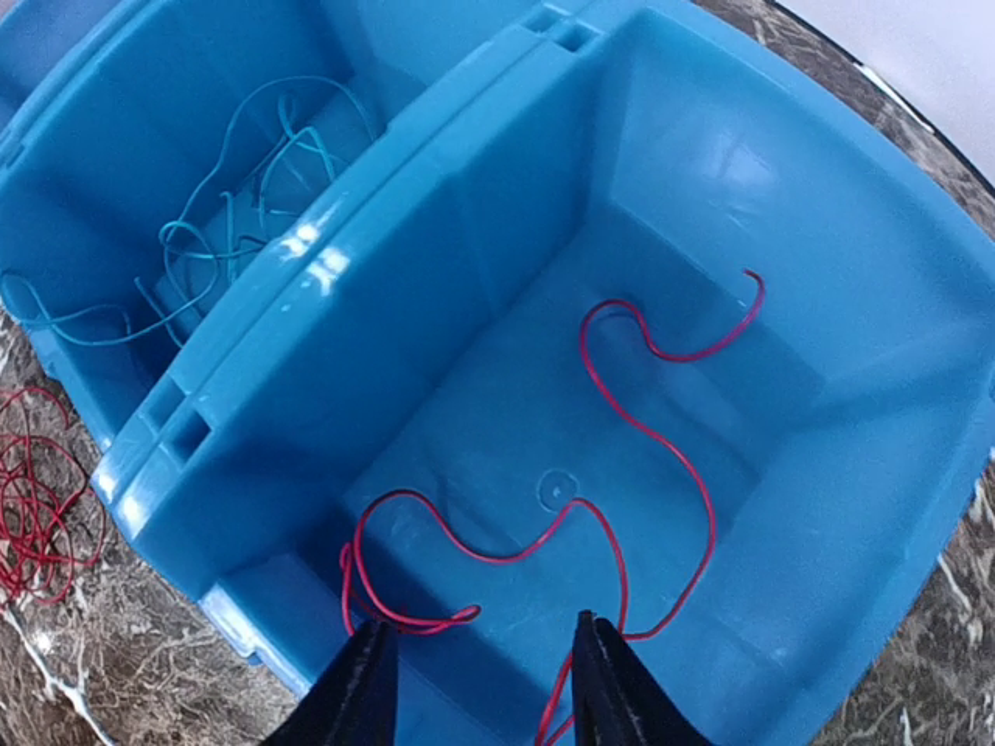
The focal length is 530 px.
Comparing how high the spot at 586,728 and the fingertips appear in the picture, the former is lower.
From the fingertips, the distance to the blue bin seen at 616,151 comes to 17.1 cm.
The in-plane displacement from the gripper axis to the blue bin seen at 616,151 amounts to 4.9 cm to the right and 8.3 cm up.
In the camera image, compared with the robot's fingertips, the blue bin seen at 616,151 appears higher.
